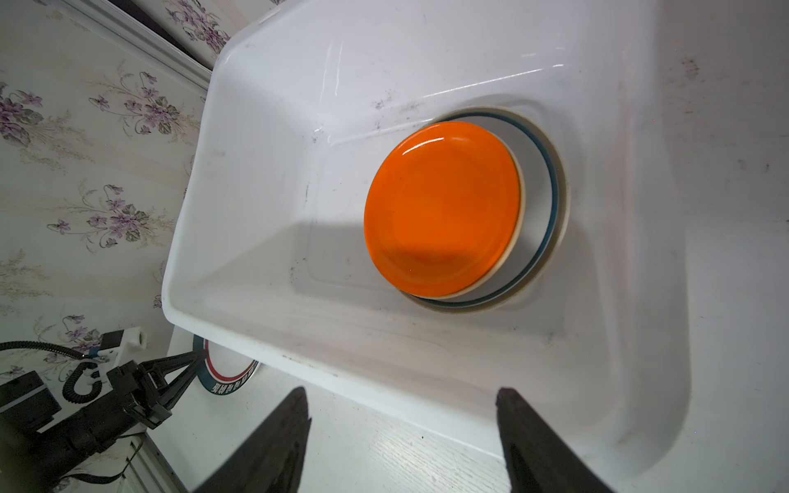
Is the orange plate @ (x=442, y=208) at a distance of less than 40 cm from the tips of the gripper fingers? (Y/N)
Y
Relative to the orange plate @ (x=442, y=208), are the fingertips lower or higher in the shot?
lower
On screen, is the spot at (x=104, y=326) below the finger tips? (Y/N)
N
